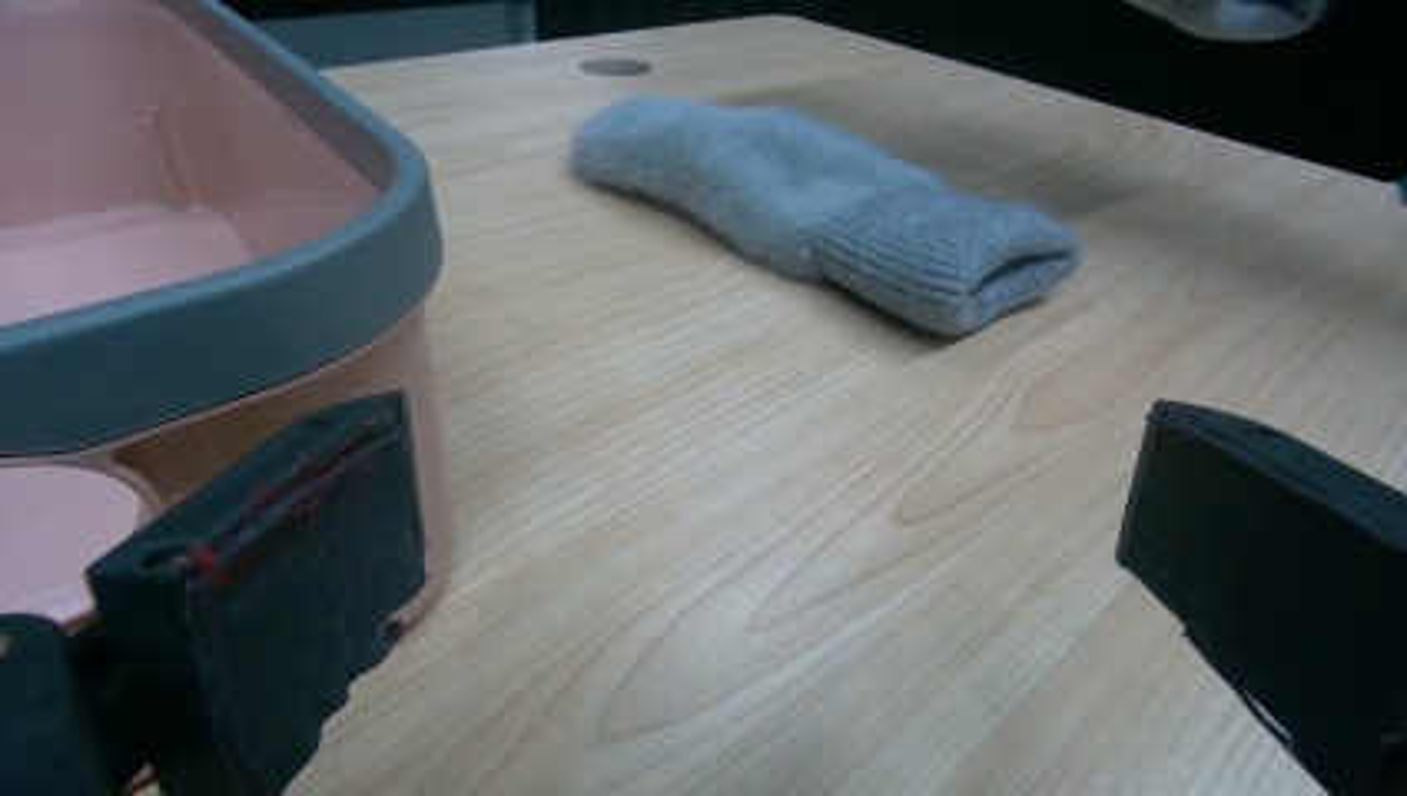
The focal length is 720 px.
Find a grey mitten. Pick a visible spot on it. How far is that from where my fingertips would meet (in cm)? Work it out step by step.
Where the fingertips would meet: at (765, 446), depth ≈ 11.4 cm
Grey mitten: at (837, 213), depth ≈ 26.7 cm
Forward = object depth - fingertip depth = 26.7 - 11.4 = 15.3 cm
Right of the fingertips ≈ 4.0 cm
Down from the fingertips ≈ -7.6 cm
Total distance = sqrt(forward^2 + right^2 + down^2) = sqrt(15.3^2 + 4.0^2 + (-7.6)^2) = 17.5 cm
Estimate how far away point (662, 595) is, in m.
0.162
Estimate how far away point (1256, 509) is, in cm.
7.0
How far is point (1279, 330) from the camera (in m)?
0.270
